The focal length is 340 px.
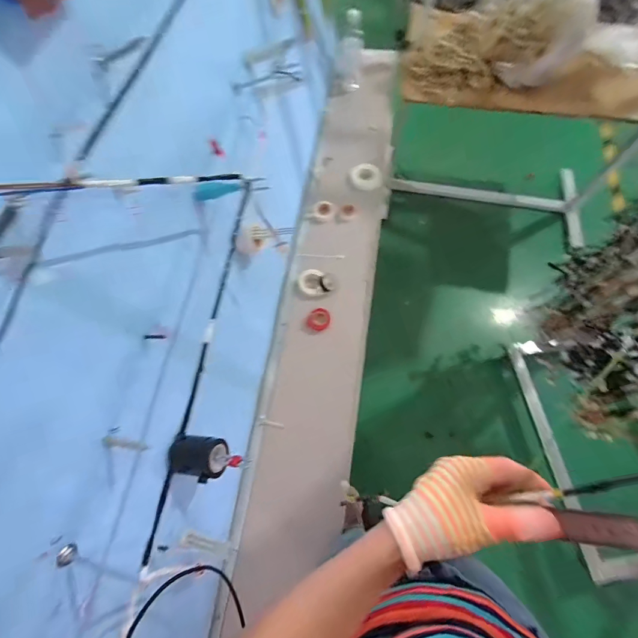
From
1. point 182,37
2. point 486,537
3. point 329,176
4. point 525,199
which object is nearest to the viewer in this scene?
point 486,537

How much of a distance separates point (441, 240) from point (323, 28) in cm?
103.6

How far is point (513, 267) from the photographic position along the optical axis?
155.4 centimetres

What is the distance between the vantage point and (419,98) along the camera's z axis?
1.074 meters

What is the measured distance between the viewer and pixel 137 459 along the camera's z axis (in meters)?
0.504

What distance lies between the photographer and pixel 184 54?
1.719 feet

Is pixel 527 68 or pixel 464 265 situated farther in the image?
pixel 464 265

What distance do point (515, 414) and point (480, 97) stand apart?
109.5cm

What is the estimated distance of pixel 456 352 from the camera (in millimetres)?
1433

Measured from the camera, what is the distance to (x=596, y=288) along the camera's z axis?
93.3cm

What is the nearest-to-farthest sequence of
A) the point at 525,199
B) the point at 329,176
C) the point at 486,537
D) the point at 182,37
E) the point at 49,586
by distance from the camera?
the point at 486,537 < the point at 49,586 < the point at 182,37 < the point at 329,176 < the point at 525,199

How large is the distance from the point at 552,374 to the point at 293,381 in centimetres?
78.1

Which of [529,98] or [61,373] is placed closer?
[61,373]

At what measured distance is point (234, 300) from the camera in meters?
0.711

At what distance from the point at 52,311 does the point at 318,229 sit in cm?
66.8

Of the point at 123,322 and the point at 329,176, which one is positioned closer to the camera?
the point at 123,322

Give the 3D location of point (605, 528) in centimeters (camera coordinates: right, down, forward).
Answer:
(22.5, 16.4, 26.9)

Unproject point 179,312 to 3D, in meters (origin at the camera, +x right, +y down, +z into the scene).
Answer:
(-0.237, -0.011, 0.582)

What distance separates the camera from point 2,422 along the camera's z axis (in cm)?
36.8

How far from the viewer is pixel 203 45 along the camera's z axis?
0.570 m

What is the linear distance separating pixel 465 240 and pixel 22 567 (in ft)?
5.790

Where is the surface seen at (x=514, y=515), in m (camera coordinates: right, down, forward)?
(0.155, 0.156, 0.272)

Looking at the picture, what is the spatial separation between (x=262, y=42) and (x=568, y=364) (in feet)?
3.695
